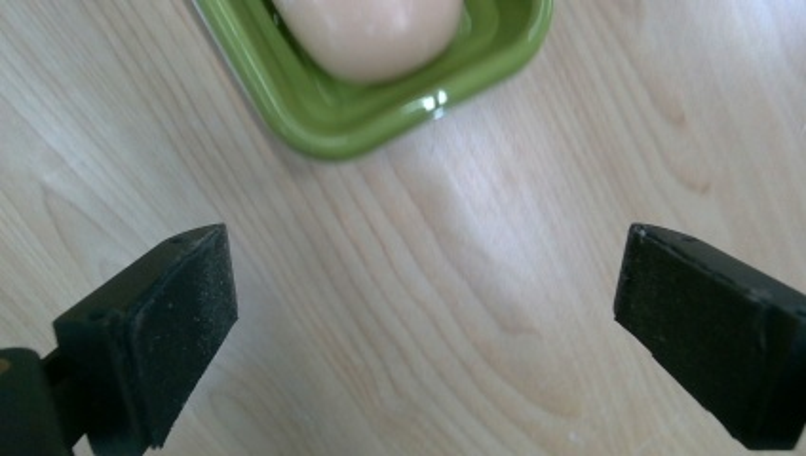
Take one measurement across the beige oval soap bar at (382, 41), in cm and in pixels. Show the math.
Real span ≈ 4.3 cm
Opposite edges: (301, 41), (449, 41)
Span in pixels = 449 - 301 = 148 px
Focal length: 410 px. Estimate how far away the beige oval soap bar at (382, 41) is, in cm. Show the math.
Distance from the camera = focal length × real span / span in pixels = 410 × 4.3 / 148 = 11.9 cm
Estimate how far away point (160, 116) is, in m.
0.14
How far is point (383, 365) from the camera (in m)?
0.18
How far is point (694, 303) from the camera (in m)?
0.07
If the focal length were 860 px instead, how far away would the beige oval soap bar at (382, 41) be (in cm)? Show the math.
Distance from the camera = focal length × real span / span in pixels = 860 × 4.3 / 148 = 25.0 cm
